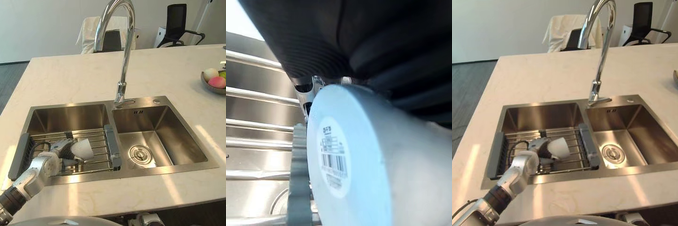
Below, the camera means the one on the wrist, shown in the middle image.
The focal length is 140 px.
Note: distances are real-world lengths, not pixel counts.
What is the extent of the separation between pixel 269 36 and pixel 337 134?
0.05m

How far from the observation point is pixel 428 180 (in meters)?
0.05

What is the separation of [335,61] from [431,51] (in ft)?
0.14

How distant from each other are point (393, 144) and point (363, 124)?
0.01m

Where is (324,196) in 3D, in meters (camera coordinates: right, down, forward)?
(-0.008, 0.044, 0.075)

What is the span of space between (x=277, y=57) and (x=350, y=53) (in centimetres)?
4.1

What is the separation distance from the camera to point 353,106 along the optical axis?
0.172 feet

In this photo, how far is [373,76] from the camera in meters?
0.06

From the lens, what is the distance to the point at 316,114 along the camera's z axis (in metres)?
0.08

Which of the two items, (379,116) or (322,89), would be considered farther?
(322,89)

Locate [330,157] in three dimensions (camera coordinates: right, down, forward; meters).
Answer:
(-0.004, 0.021, 0.068)

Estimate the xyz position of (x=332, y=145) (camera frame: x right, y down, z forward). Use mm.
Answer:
(-3, 15, 67)

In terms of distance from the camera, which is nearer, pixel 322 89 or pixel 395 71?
pixel 395 71

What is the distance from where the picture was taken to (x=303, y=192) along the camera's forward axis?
0.09 meters

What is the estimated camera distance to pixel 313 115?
0.08 m

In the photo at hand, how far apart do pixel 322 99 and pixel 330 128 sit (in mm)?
15

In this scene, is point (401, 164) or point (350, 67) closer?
point (401, 164)

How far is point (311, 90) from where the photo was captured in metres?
0.11

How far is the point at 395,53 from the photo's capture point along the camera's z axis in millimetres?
49

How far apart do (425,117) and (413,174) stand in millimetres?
24

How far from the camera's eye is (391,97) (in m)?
0.06
